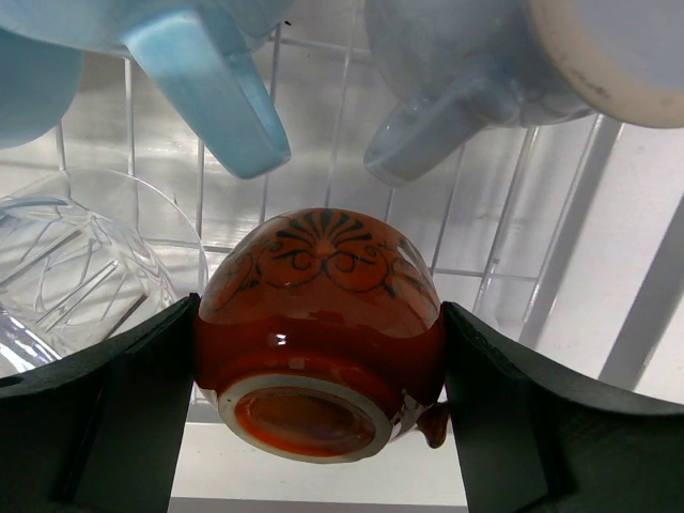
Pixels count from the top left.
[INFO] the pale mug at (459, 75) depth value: 10 centimeters.
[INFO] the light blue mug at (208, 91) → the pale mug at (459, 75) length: 6 centimeters.
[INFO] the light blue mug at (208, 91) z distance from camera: 8 centimeters.
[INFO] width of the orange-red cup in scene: 7 centimeters.
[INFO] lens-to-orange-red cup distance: 10 centimeters.
